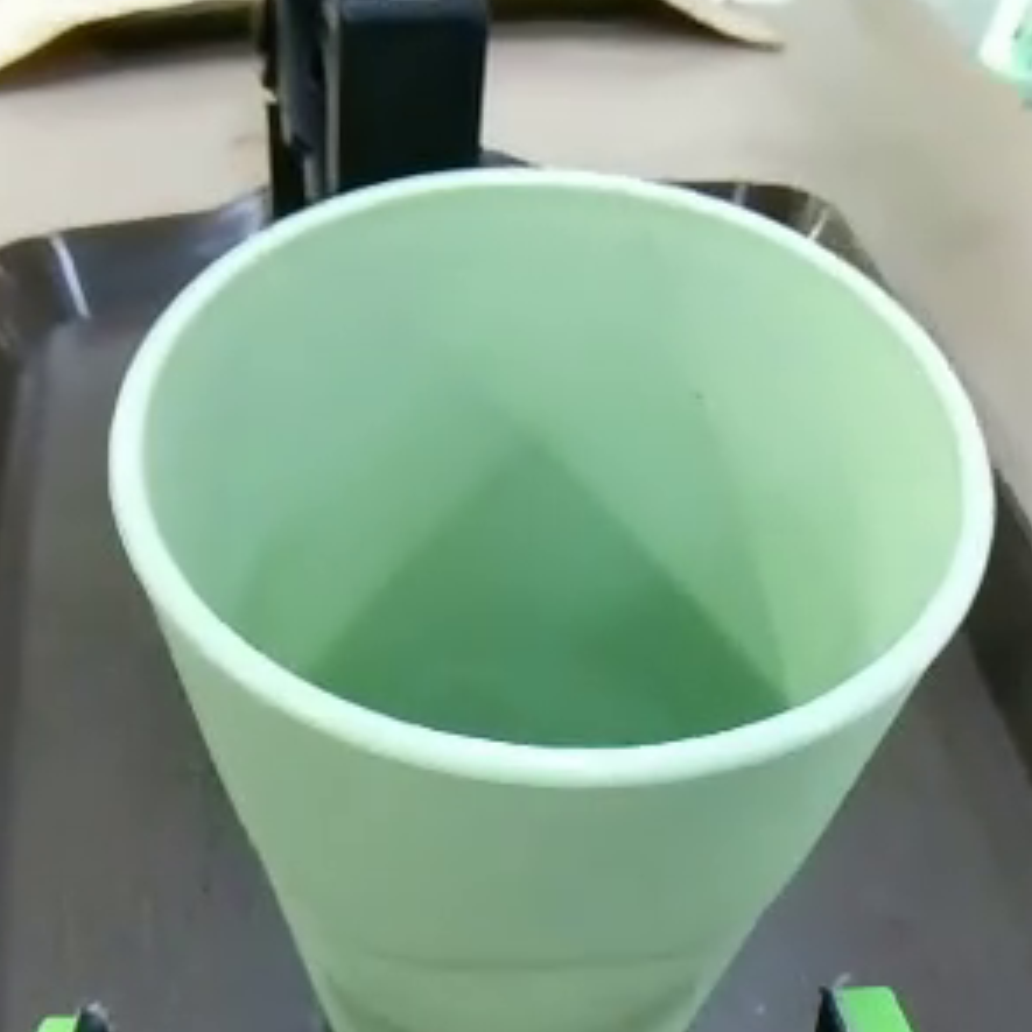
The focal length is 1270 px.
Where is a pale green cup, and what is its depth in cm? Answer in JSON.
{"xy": [557, 509], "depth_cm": 18.4}
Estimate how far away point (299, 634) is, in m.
0.177
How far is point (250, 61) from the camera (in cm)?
50.1
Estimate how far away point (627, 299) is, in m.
0.156
